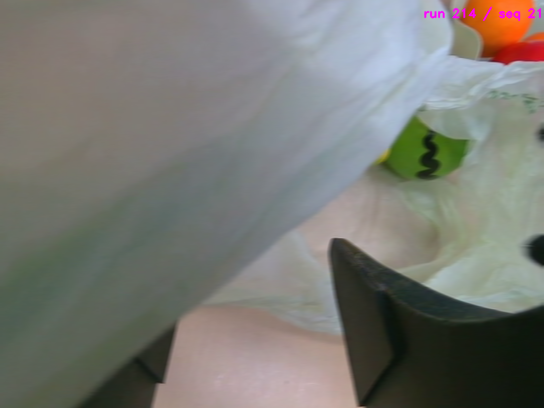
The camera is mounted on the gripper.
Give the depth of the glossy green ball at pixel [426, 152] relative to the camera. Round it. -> Around 11 inches
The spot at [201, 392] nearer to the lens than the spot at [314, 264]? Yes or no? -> Yes
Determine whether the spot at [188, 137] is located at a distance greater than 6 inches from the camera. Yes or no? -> Yes
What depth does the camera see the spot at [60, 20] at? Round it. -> Around 10 inches
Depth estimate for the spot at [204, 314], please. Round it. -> Around 10 inches
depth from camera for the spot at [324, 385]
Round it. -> Around 11 inches
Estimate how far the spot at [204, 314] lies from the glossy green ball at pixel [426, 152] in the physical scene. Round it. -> Around 9 inches
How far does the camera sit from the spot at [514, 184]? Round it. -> Around 11 inches
